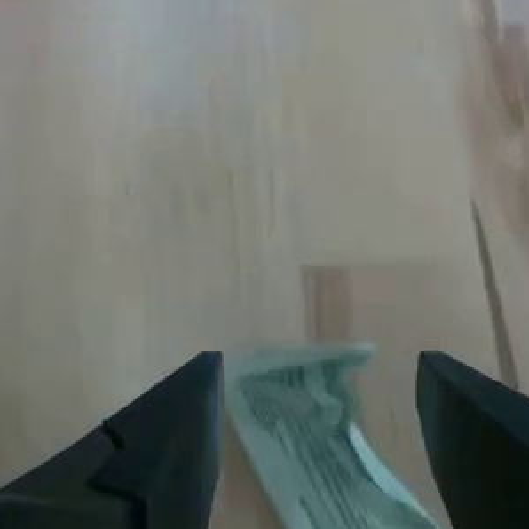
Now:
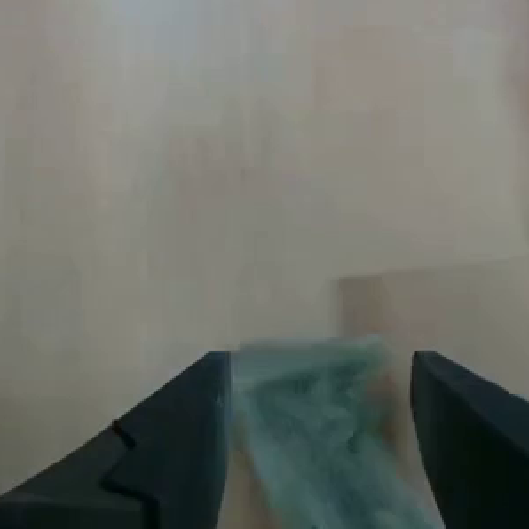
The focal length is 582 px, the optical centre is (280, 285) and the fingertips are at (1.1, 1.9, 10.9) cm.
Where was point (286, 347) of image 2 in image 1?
[275, 340]
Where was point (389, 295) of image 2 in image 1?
[353, 285]
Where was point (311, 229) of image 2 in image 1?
[289, 229]
